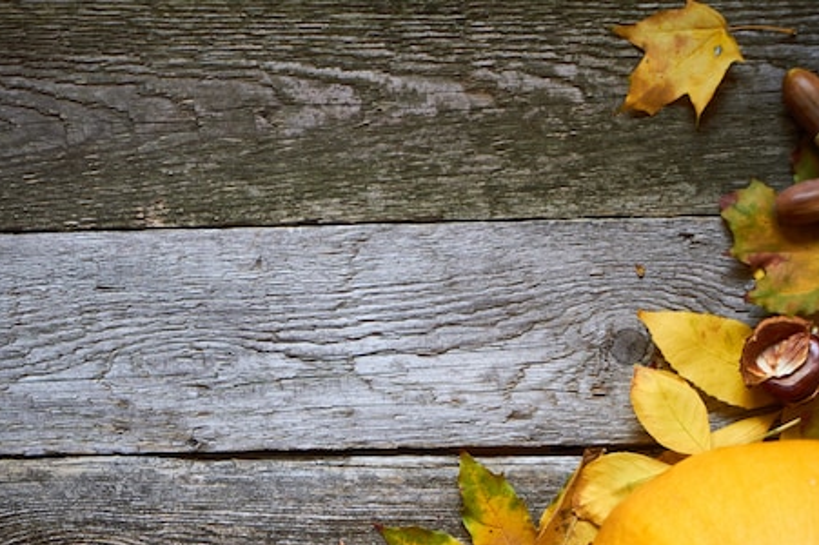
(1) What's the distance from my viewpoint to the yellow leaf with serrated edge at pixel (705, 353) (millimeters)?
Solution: As far as I can tell, the yellow leaf with serrated edge at pixel (705, 353) is 651 mm from the camera.
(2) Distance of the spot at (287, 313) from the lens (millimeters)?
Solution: The camera depth at the spot at (287, 313) is 670 mm.
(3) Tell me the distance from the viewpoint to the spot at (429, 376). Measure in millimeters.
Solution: Seen from the camera, the spot at (429, 376) lies at a depth of 666 mm.
